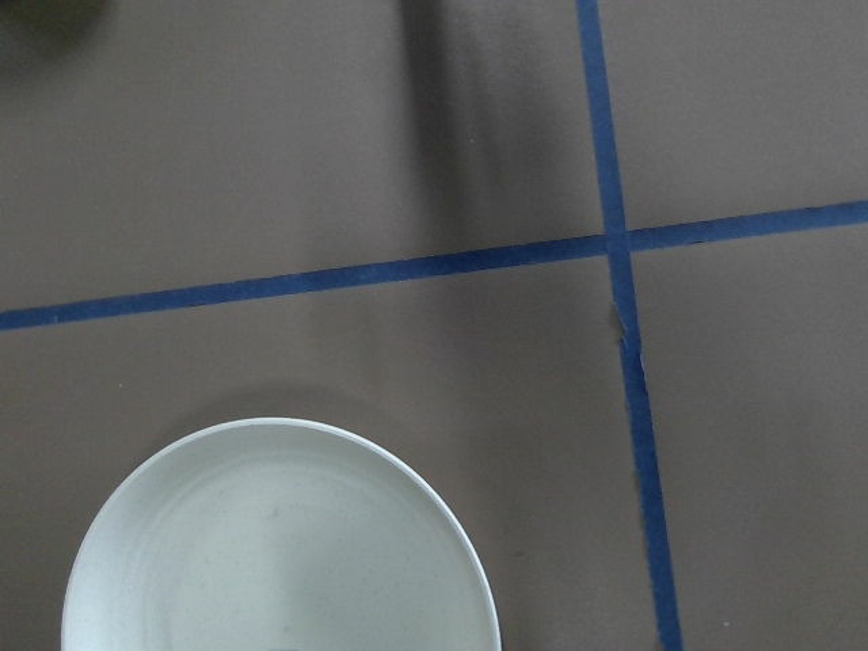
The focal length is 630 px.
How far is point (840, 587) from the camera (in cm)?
27.6
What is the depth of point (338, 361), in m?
0.312
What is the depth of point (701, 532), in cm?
28.4
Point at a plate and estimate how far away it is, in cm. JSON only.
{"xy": [266, 535], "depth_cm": 30.8}
